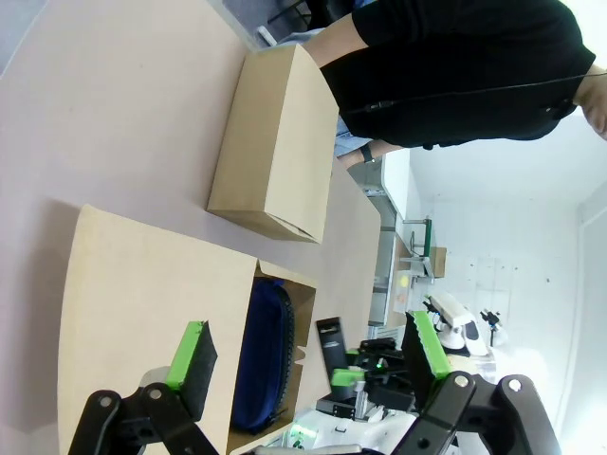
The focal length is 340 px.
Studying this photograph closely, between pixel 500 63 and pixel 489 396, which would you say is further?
pixel 500 63

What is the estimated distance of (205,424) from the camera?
1.010ft

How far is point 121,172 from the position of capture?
11.83 inches

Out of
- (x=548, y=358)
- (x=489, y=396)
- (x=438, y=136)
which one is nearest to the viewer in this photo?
(x=489, y=396)

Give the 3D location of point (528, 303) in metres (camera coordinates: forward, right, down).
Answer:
(3.129, 2.450, 0.774)

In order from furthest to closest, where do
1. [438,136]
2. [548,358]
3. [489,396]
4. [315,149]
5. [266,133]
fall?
[548,358]
[438,136]
[315,149]
[266,133]
[489,396]

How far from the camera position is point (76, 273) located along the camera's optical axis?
8.51 inches

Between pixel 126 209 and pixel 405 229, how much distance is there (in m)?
2.10

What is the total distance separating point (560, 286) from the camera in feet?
9.90

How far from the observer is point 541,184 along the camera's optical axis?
2981 mm

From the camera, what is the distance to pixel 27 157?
0.21 metres

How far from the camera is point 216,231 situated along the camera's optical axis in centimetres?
43.9

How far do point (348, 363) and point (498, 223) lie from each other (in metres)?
3.67

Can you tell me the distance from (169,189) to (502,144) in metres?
3.08

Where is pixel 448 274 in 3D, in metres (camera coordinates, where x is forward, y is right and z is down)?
(3.555, 1.598, 0.462)

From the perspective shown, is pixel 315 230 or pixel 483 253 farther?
pixel 483 253

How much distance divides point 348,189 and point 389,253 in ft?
4.21

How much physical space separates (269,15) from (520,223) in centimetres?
331.9

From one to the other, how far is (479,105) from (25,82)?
72.3 cm

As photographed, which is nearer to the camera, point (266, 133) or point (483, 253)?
point (266, 133)

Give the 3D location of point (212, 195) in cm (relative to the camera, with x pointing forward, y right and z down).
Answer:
(41.1, -11.1, -4.5)

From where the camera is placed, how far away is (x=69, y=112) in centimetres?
23.9

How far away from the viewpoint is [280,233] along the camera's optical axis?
1.607ft
